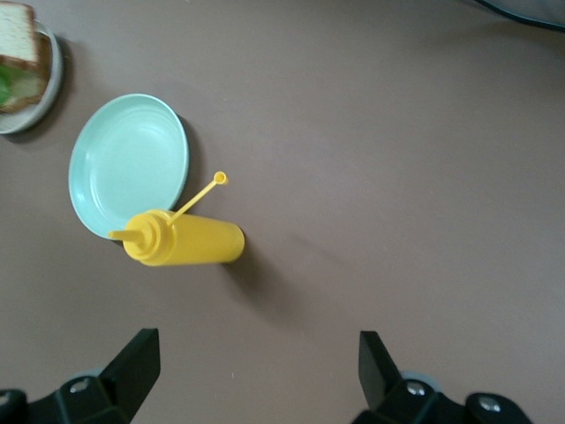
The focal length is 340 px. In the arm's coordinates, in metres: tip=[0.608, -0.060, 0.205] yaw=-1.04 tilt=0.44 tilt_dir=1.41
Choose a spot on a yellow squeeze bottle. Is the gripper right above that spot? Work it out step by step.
Yellow squeeze bottle: at (157, 238)
Where the gripper would land: (341, 300)
Gap right in the image: about -0.115 m
Gap up in the image: about 0.057 m
Image right, in the arm's axes = (cos(yaw), sin(yaw)) = (cos(-1.04), sin(-1.04)) = (0.506, -0.862)
Image up, in the arm's axes = (-sin(yaw), cos(yaw)) = (0.862, 0.506)
Move = gap right * image right + gap up * image up = -0.115 * (0.506, -0.862) + 0.057 * (0.862, 0.506) = (-0.009, 0.128) m
Goal = tip + move = (0.608, -0.060) + (-0.009, 0.128) = (0.599, 0.068) m
Length of the move = sqrt((-0.009)^2 + 0.128^2) = 0.128 m
Lined up (within 0.02 m)? 0.128 >= 0.02, so no
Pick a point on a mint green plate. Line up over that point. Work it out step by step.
Mint green plate: at (128, 170)
Where the gripper would land: (341, 300)
Gap right in the image: about -0.287 m
Gap up in the image: about 0.169 m
Image right, in the arm's axes = (cos(yaw), sin(yaw)) = (cos(-1.04), sin(-1.04)) = (0.506, -0.862)
Image up, in the arm's axes = (-sin(yaw), cos(yaw)) = (0.862, 0.506)
Move = gap right * image right + gap up * image up = -0.287 * (0.506, -0.862) + 0.169 * (0.862, 0.506) = (0.000, 0.333) m
Goal = tip + move = (0.608, -0.060) + (0.000, 0.333) = (0.608, 0.273) m
Length of the move = sqrt(0.000^2 + 0.333^2) = 0.333 m
Lined up already (within 0.02 m)? 0.333 >= 0.02, so no
